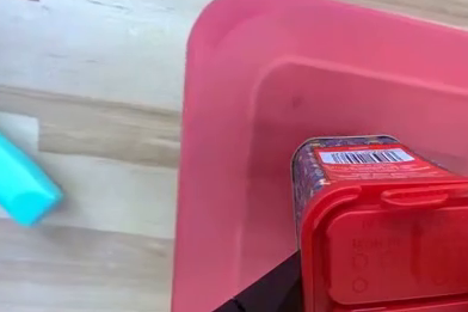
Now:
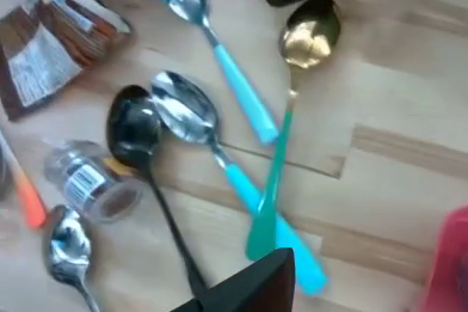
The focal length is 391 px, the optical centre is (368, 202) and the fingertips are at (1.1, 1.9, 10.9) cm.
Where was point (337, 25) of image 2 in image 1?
out of view
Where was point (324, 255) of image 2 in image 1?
[50, 151]
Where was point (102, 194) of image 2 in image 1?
out of view
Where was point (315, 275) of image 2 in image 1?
[31, 190]
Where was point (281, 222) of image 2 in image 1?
out of view
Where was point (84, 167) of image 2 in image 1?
out of view
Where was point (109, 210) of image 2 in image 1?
out of view
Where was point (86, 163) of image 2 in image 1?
out of view
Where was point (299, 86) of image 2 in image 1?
out of view
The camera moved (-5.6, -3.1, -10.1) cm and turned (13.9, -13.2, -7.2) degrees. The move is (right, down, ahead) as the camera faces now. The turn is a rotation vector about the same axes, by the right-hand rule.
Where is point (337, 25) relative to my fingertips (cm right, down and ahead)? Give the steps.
Same point in image 1: out of view, so can't triangulate
Depth by eye ~ 27.7 cm
Right of the camera = (x - centre x) * depth / focal length = (337 - 368) * 27.7 / 391 = -2.2 cm
Down from the camera = (y - centre y) * depth / focal length = (25 - 202) * 27.7 / 391 = -12.5 cm
From the fingertips = (right, down, depth) - fingertips = (-2.2, -12.5, 27.7) - (1.1, 1.9, 10.9) = (-3.3, -14.4, 16.8) cm
Between the fingers? no
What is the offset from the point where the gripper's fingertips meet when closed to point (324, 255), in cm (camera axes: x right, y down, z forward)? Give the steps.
Same point in image 1: (50, 151)
Lens distortion: small
Corrected for the turn = (50, 151) rotated by (-13.9, 13.2, 7.2) degrees = (182, 218)
Parallax in x = 182 - 324 = -142 px
Pixels from centre = 182 - 368 = -186 px
Depth = (focal length * move right - pixels from centre * move ahead) / parallax = (391 * (-5.6) - (-186) * (-10.1)) / (-142) = (-2189.6 - 1878.6) / (-142) = -4068.2 / (-142) = 28.6 cm
Right of the camera = (x - centre x) * depth / focal length = (324 - 368) * 28.6 / 391 = -3.2 cm
Down from the camera = (y - centre y) * depth / focal length = (255 - 202) * 28.6 / 391 = 3.9 cm
From the fingertips = (right, down, depth) - fingertips = (-3.2, 3.9, 28.6) - (1.1, 1.9, 10.9) = (-4.3, 2.0, 17.7) cm
Between the fingers? no
